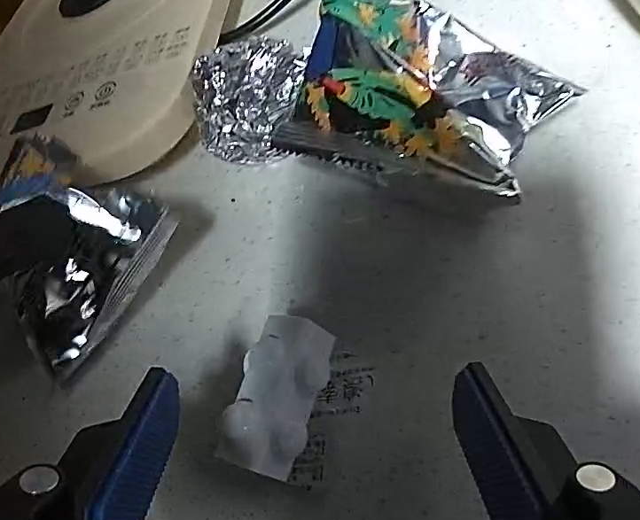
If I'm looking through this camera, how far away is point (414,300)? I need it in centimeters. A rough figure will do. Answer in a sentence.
The distance from the camera to point (414,300) is 16 centimeters.

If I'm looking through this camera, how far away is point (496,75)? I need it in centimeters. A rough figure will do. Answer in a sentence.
The distance from the camera to point (496,75) is 15 centimeters.

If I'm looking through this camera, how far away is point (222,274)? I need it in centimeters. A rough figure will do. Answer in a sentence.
The distance from the camera to point (222,274) is 18 centimeters.

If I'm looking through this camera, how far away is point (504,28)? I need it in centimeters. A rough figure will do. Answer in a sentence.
The distance from the camera to point (504,28) is 21 centimeters.

